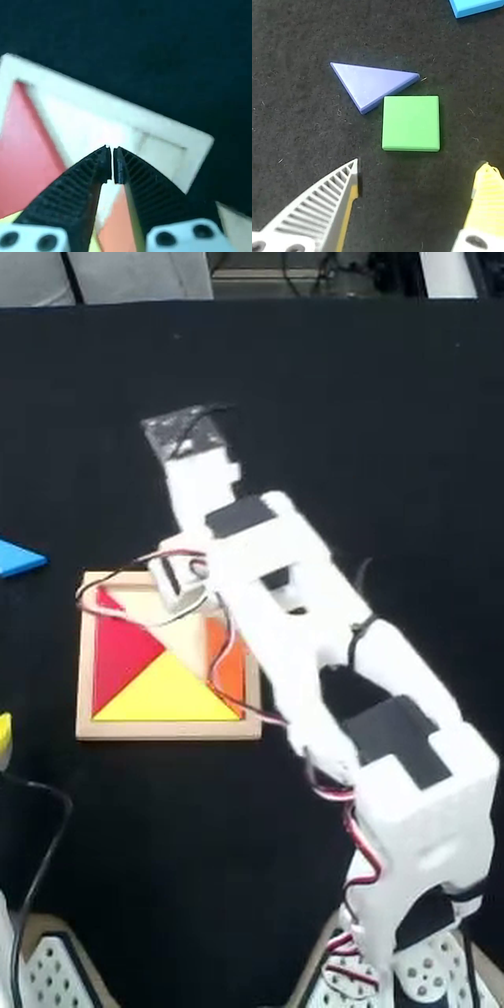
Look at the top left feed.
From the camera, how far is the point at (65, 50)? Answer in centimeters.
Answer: 12.9
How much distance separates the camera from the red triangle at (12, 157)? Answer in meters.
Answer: 0.140
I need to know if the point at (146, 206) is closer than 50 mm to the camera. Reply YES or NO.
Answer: NO
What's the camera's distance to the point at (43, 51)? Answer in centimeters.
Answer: 13.0
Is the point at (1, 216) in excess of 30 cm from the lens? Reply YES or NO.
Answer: NO
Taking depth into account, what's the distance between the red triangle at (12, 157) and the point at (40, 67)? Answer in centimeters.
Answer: 5.5
